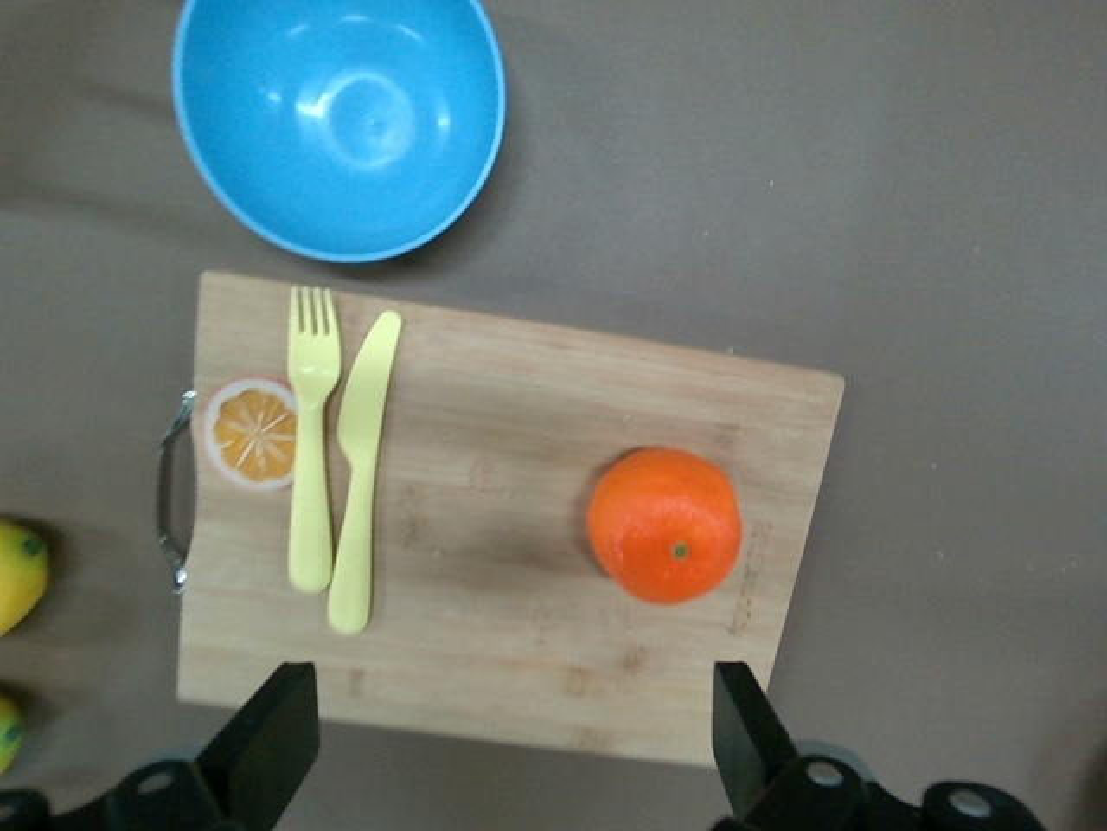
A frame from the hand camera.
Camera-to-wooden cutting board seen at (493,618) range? 36.9 centimeters
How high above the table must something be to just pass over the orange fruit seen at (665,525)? 7.1 centimeters
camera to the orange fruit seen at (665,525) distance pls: 30.2 centimeters
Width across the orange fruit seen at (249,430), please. 4.7 centimeters
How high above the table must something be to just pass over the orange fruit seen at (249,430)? 1.6 centimeters
